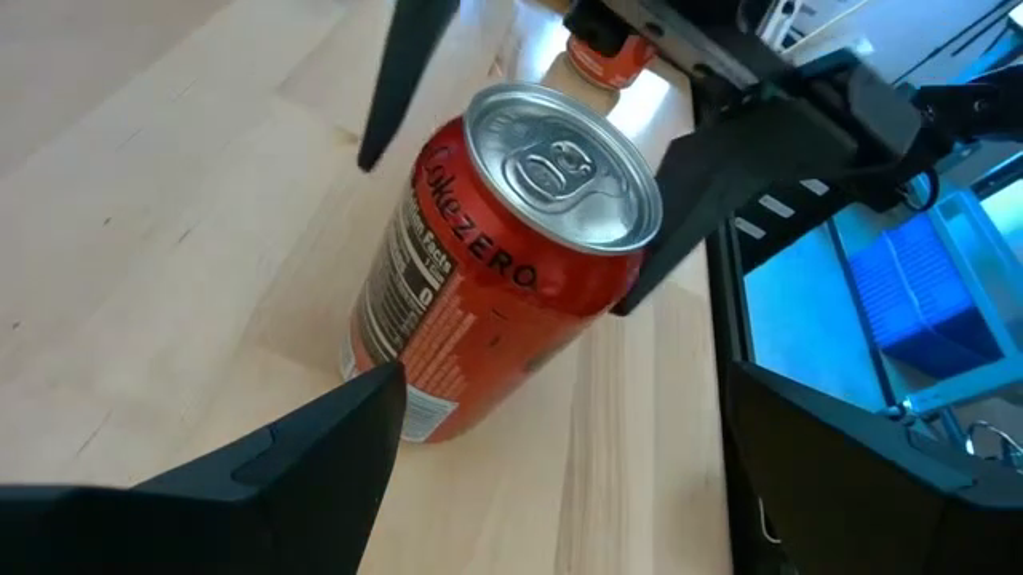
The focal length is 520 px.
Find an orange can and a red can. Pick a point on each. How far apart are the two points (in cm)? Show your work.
Orange can: at (613, 72), depth ~ 40.5 cm
Red can: at (523, 224), depth ~ 11.5 cm
Offset in the image plane ~ 17.5 cm
Depth offset = 40.5 - 11.5 = 29.0 cm
Total distance = sqrt(offset in the image plane**2 + depth offset**2) = sqrt(17.5**2 + 29.0**2) = 33.9 cm
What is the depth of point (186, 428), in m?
0.166
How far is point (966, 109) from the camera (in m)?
0.505
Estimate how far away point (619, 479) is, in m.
0.231
